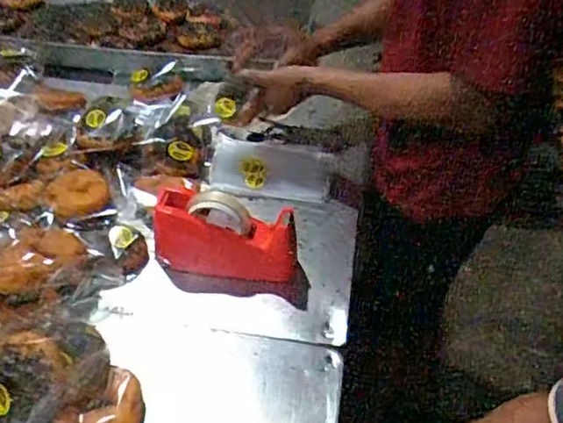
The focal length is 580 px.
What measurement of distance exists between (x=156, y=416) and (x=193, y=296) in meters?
0.183

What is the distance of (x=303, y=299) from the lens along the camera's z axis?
80.7 cm

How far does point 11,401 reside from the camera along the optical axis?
2.020 feet

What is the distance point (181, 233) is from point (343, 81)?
1.113 feet

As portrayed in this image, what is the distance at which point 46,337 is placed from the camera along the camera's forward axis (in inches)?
24.99

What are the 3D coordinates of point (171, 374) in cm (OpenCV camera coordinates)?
(-13.8, 20.4, 72.3)

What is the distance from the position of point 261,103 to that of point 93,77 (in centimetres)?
46.1

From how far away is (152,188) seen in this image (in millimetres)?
903

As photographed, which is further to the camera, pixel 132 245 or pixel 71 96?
pixel 71 96

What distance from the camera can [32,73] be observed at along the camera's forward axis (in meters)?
1.098

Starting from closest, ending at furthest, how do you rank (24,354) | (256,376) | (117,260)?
(24,354) < (256,376) < (117,260)

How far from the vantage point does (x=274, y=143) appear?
1.038 metres

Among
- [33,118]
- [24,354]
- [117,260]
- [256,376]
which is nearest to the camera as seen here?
[24,354]

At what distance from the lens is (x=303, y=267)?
85.4 cm

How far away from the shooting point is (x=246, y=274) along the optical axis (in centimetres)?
80.7

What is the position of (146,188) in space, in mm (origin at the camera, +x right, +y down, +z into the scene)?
(-210, -36, 900)

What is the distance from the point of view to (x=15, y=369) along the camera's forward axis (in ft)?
2.005

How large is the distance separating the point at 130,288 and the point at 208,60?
536mm

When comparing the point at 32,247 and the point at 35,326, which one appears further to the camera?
the point at 32,247

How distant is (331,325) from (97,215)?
14.78 inches

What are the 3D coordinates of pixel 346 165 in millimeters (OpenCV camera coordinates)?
(113, -80, 999)

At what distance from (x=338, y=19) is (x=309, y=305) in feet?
1.665
